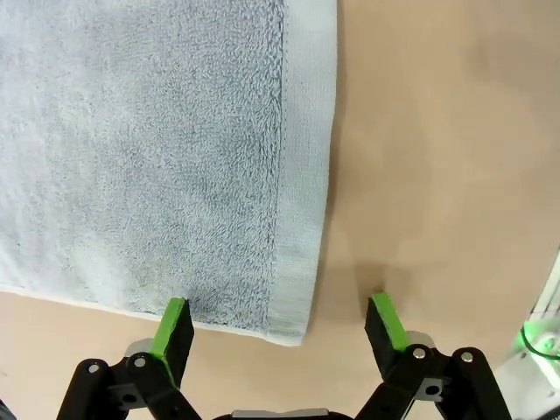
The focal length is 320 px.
I'm wondering how far the point at [57, 374] is from the point at [247, 375].
(A) 0.188 m
(B) 0.495 m
(C) 0.305 m
Answer:
(A) 0.188 m
please estimate depth for the point at [521, 312]
(A) 0.140 m
(B) 0.245 m
Answer:
(A) 0.140 m
Where along the depth axis is the point at [247, 375], counting from the camera?
(A) 0.287 m
(B) 0.061 m
(C) 0.172 m
(D) 0.103 m
Answer:
(C) 0.172 m
How far does the camera sit from the point at [295, 269]?
(A) 0.139 m
(B) 0.075 m
Answer:
(A) 0.139 m
Depth estimate for the point at [34, 364], please.
(A) 0.323 m
(B) 0.137 m
(C) 0.210 m
Answer:
(C) 0.210 m
Kindly provide the distance between the point at [521, 312] and the point at [222, 215].
(A) 0.174 m
(B) 0.293 m
Answer:
(A) 0.174 m
